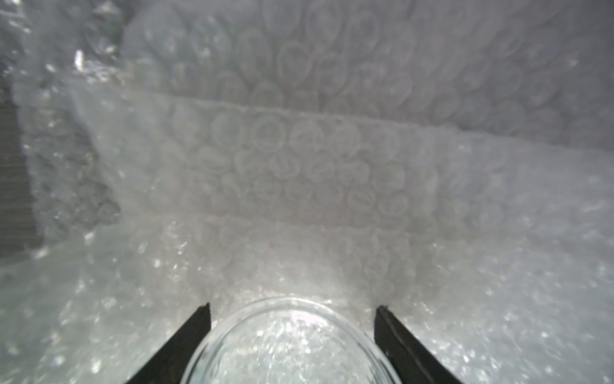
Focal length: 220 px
[request] How far does the point at (201, 235) lie from the point of view of this shot? (Unit: centimetres)
[reply] 9.8 centimetres.
[request] How far does the point at (138, 69) lie from the point of view of this shot? (Unit: centimetres)
[reply] 8.1 centimetres.
[request] How far does the point at (552, 286) lie from the point of view of this shot? (Unit: centimetres)
[reply] 9.8 centimetres.
[request] How far does the point at (526, 72) lie from the point of view of this shot? (Unit: centimetres)
[reply] 7.8 centimetres.
[request] How far does the point at (199, 239) lie from the point of view of this shot? (Unit: centimetres)
[reply] 10.0 centimetres.
